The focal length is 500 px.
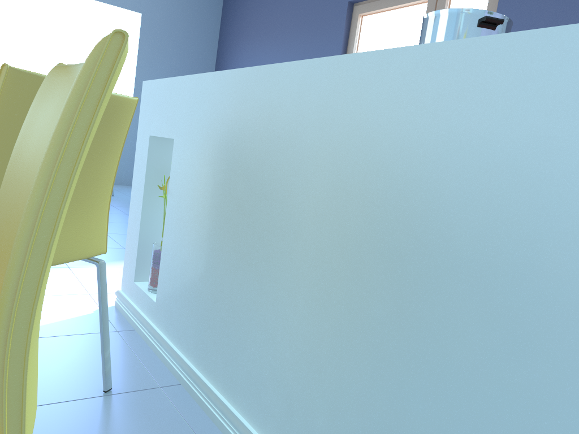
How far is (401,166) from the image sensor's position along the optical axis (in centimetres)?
73

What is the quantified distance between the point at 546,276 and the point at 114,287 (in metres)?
1.79

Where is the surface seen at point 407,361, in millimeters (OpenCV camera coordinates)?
(165, 202, 700)

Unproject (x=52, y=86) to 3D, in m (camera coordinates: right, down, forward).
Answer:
(-0.30, -0.16, 0.63)

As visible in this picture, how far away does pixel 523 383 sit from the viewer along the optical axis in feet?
1.84

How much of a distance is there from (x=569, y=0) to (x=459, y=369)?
9.25 ft

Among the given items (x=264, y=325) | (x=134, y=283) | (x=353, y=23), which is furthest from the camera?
(x=353, y=23)

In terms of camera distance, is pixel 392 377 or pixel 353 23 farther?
pixel 353 23

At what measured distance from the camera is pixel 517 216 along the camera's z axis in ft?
1.89

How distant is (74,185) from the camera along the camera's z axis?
16.7 inches

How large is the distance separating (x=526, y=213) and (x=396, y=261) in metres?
0.21

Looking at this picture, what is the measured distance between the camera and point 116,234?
3.07 meters

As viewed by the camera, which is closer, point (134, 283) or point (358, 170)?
point (358, 170)

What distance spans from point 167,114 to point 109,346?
2.26 ft

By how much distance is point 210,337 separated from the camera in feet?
3.93

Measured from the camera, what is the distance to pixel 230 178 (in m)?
1.16

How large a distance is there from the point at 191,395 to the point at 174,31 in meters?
5.51

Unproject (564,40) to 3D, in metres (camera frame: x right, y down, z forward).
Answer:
(0.30, -0.19, 0.54)

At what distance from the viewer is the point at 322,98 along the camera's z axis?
89 centimetres

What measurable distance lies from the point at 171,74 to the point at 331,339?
572 cm

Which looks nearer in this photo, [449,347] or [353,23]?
[449,347]

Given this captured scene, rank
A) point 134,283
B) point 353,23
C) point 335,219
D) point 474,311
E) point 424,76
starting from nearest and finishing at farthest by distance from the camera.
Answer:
1. point 474,311
2. point 424,76
3. point 335,219
4. point 134,283
5. point 353,23

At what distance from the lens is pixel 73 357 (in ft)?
4.45
